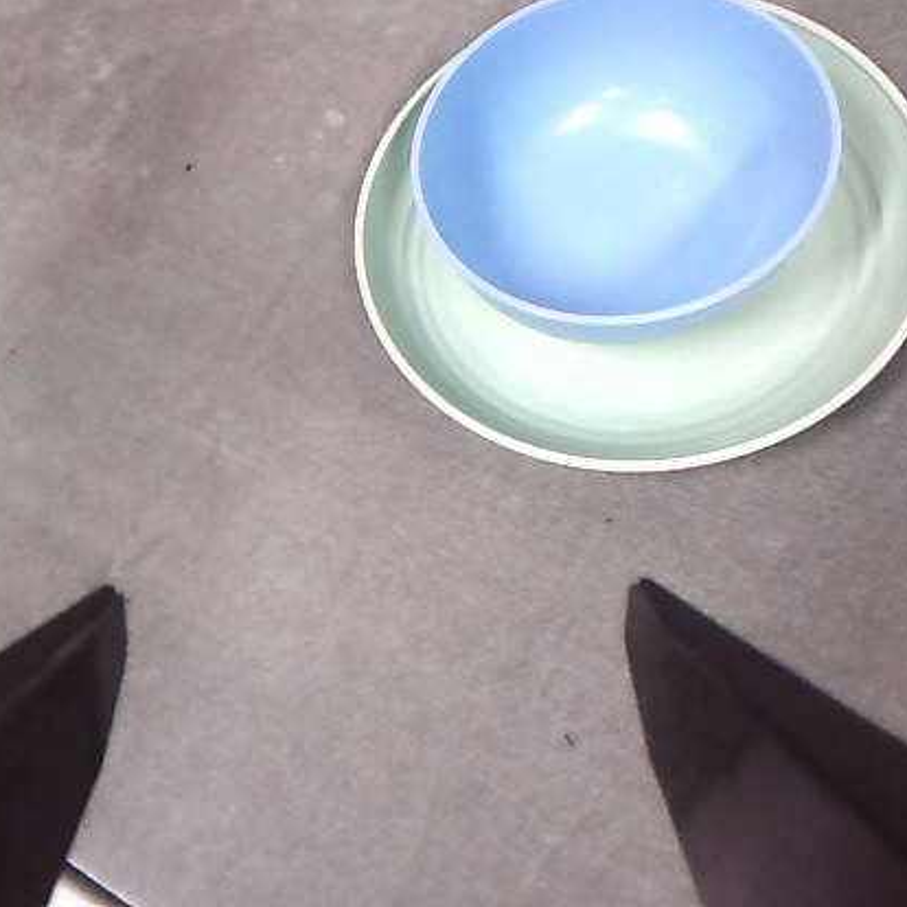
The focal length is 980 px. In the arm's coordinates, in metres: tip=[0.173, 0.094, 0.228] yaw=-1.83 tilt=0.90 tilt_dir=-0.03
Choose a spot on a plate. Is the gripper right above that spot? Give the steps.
Plate: at (686, 384)
Going straight down, the gripper lands at: (562, 795)
Offset right in the image ~ 0.054 m
Offset up in the image ~ 0.128 m
Image right, in the arm's axes = (cos(yaw), sin(yaw)) = (cos(-1.83), sin(-1.83)) = (-0.256, -0.967)
Image up, in the arm's axes = (-sin(yaw), cos(yaw)) = (0.967, -0.256)
Move = offset right * image right + offset up * image up = 0.054 * (-0.256, -0.967) + 0.128 * (0.967, -0.256) = (0.110, -0.085) m
New position = tip + move = (0.173, 0.094) + (0.110, -0.085) = (0.283, 0.009) m
Length of the move = sqrt(0.110**2 + (-0.085)**2) = 0.139 m
Lined up (within 0.02 m)? 0.139 >= 0.02, so no
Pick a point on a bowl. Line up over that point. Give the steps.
Bowl: at (625, 152)
Going straight down, the gripper lands at: (562, 795)
Offset right in the image ~ 0.045 m
Offset up in the image ~ 0.229 m
Image right, in the arm's axes = (cos(yaw), sin(yaw)) = (cos(-1.83), sin(-1.83)) = (-0.256, -0.967)
Image up, in the arm's axes = (-sin(yaw), cos(yaw)) = (0.967, -0.256)
Move = offset right * image right + offset up * image up = 0.045 * (-0.256, -0.967) + 0.229 * (0.967, -0.256) = (0.210, -0.102) m
New position = tip + move = (0.173, 0.094) + (0.210, -0.102) = (0.383, -0.008) m
Length of the move = sqrt(0.210**2 + (-0.102)**2) = 0.233 m
Lined up before the move (within 0.02 m)? 0.233 >= 0.02, so no
